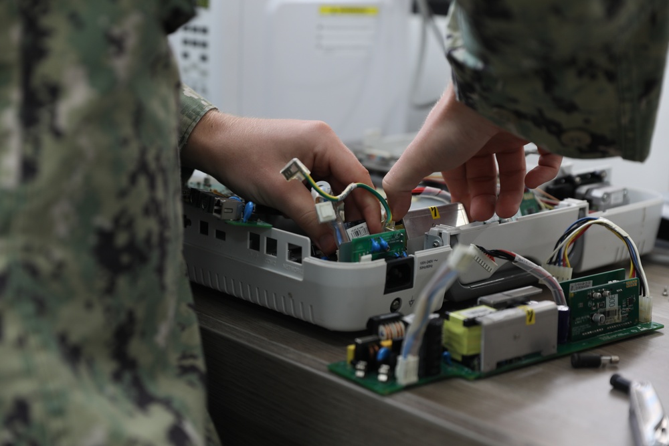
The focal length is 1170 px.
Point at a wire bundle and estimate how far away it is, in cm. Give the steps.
Pixel: (581, 230)
Endpoints: (562, 235), (639, 261)
Span in pixels = √((639 − 562)² + (261 − 235)²) = 81 px
Real span ≈ 5.9 cm
Distance from the camera = focal length × real span / span in pixels = 1170 × 5.9 / 81 = 85.2 cm
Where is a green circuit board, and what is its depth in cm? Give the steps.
Pixel: (507, 368)
Endpoints: (330, 370), (662, 327)
Span in pixels = √((662 − 330)² + (370 − 327)²) = 335 px
Real span ≈ 21.3 cm
Distance from the camera = focal length × real span / span in pixels = 1170 × 21.3 / 335 = 74.4 cm
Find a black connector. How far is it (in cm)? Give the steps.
Pixel: (592, 360)
Endpoints: (571, 360), (619, 359)
Span in pixels = √((619 − 571)² + (360 − 359)²) = 48 px
Real span ≈ 3.1 cm
Distance from the camera = focal length × real span / span in pixels = 1170 × 3.1 / 48 = 75.6 cm
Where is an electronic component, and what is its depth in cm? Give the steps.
Pixel: (518, 333)
Endpoints: (481, 350), (556, 316)
Span in pixels = √((556 − 481)² + (350 − 316)²) = 82 px
Real span ≈ 5.3 cm
Distance from the camera = focal length × real span / span in pixels = 1170 × 5.3 / 82 = 75.6 cm
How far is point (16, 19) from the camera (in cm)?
60.9
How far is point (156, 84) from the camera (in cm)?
66.0
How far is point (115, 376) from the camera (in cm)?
63.9
